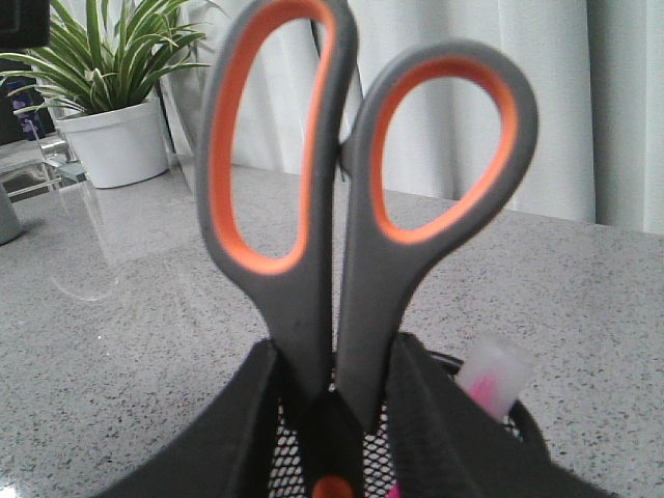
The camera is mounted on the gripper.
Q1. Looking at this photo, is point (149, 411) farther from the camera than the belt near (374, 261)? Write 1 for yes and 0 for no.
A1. not visible

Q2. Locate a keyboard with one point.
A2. no keyboard visible

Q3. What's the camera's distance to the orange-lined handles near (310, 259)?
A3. 3.8 inches

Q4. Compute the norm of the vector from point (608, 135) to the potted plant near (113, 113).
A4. 29.2 inches

